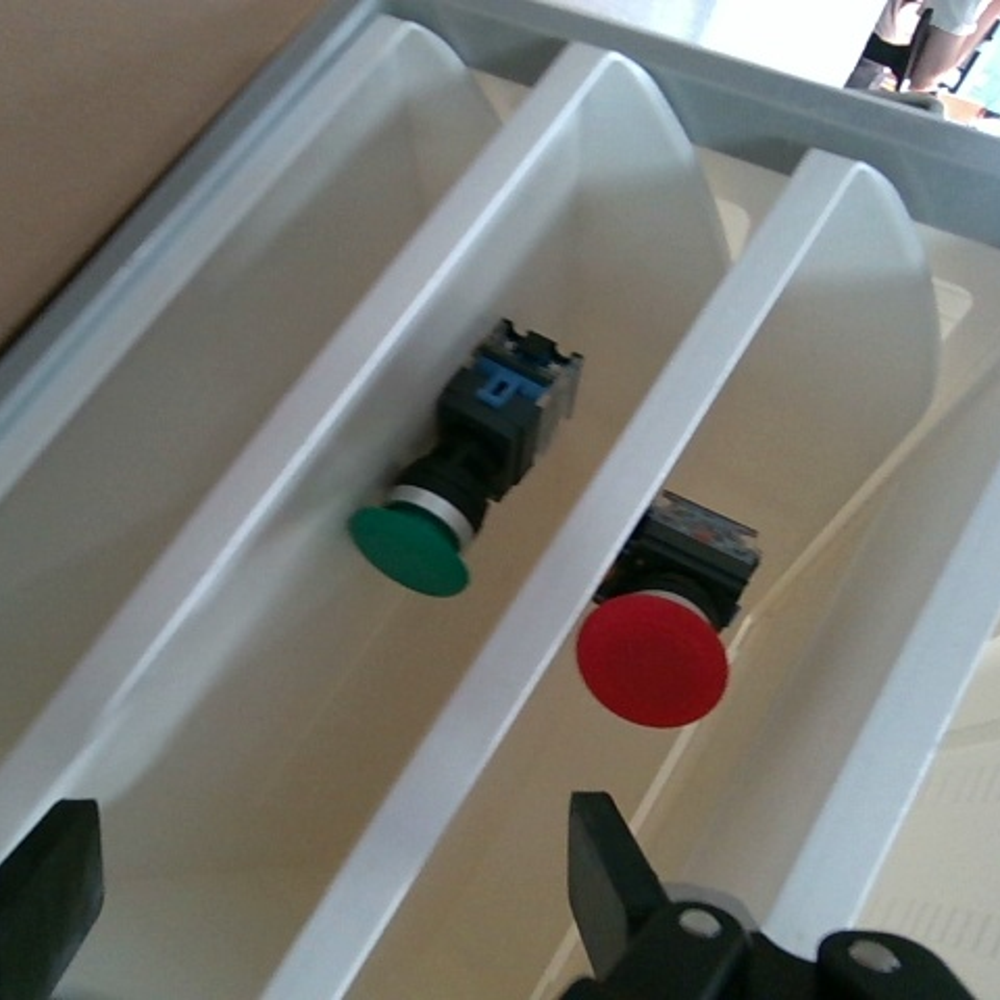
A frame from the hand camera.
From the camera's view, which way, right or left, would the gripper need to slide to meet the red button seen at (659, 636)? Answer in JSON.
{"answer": "right"}
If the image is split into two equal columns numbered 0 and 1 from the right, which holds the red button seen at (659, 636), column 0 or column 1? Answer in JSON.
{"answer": "column 0"}
